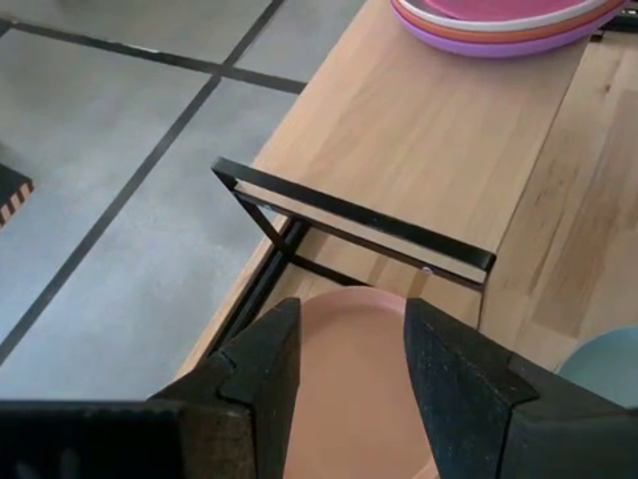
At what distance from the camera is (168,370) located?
1390mm

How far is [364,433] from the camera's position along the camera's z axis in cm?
36.6

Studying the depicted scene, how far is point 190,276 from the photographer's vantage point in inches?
61.17

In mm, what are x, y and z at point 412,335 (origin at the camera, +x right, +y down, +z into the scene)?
(21, 22, 96)

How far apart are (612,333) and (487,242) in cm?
16.4

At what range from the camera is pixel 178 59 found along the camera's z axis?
7.475 ft

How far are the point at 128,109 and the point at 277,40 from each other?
829 millimetres

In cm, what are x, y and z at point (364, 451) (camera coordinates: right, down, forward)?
(3.9, 17.9, 35.9)

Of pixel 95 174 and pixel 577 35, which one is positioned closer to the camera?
pixel 577 35

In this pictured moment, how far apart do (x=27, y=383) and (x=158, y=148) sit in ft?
3.530

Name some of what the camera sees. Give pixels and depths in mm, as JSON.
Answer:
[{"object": "peach plate", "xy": [348, 373], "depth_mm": 394}]

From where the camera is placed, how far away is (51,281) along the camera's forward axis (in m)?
1.725

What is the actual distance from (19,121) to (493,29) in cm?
280.3

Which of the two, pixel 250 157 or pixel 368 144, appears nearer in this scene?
pixel 368 144

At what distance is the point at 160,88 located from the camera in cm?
219.6

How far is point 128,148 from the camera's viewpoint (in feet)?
6.624

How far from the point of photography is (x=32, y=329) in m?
1.630

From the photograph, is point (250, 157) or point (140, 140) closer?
point (250, 157)
